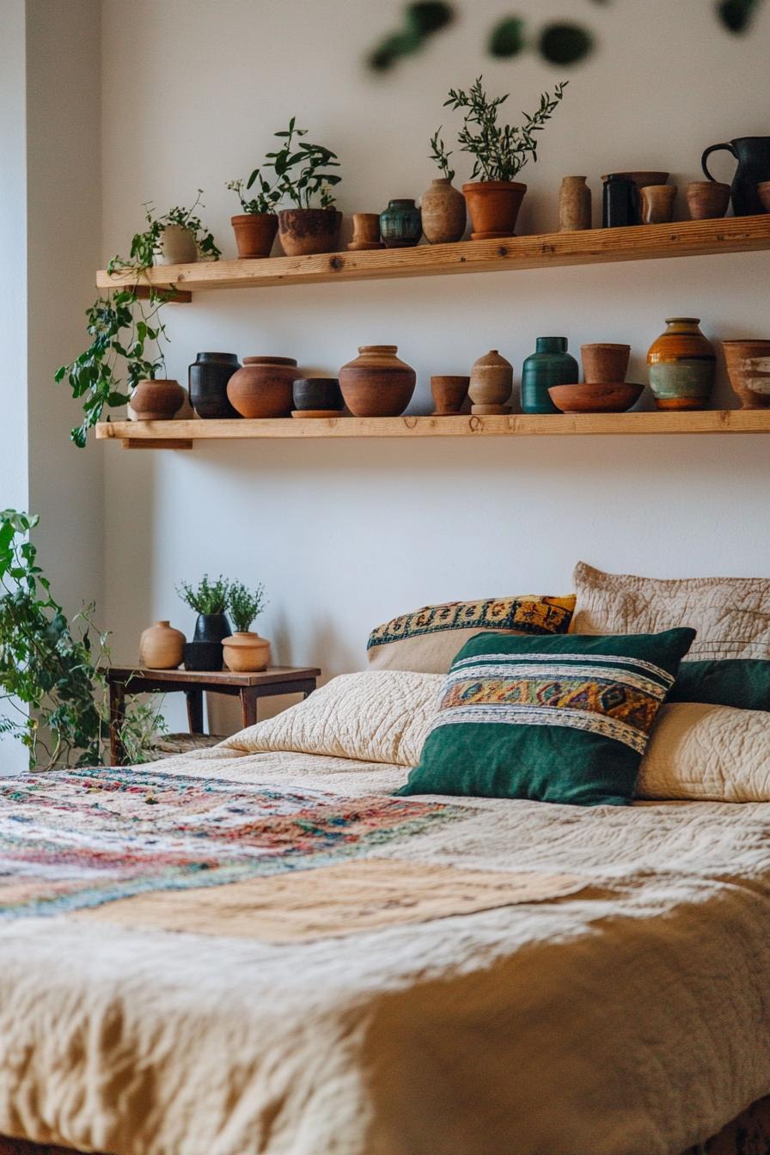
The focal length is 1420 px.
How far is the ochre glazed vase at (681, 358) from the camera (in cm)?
322.5
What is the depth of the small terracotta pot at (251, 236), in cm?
385.9
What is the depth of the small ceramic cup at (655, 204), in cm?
325.4
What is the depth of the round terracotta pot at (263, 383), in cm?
383.0
